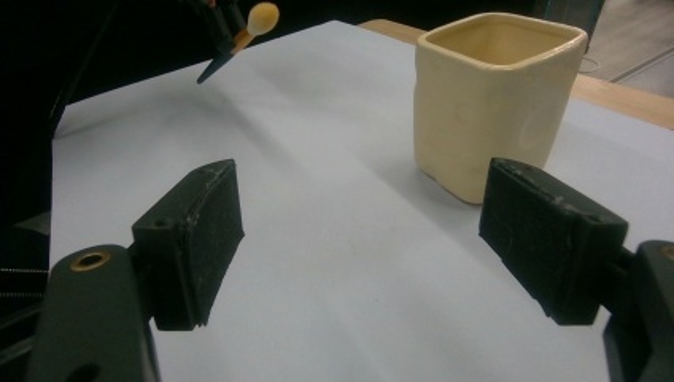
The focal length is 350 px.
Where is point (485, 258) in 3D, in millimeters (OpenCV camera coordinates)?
(98, 44, 226)

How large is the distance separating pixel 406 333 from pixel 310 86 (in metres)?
0.349

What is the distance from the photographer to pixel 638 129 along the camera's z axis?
29.6 cm

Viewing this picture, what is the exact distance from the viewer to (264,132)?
0.386 m

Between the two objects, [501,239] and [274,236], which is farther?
[274,236]

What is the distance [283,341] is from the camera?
0.204 metres

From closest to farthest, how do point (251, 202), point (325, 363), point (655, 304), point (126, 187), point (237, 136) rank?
1. point (655, 304)
2. point (325, 363)
3. point (251, 202)
4. point (126, 187)
5. point (237, 136)

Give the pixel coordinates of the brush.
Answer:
[245, 31]

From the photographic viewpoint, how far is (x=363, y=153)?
0.331 meters

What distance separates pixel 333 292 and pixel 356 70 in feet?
1.121

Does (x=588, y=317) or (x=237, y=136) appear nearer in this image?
(x=588, y=317)

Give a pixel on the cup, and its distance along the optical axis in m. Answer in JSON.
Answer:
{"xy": [491, 99], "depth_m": 0.197}

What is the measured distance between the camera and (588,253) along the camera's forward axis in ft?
0.240

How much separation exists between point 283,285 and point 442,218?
0.408 feet

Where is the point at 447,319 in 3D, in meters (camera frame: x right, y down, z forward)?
(0.065, 0.074, 0.200)

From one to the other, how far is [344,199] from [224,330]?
5.20 inches

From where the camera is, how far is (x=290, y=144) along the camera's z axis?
1.188 ft

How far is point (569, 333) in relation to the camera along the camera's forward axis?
184mm

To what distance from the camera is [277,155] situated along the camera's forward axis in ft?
1.150
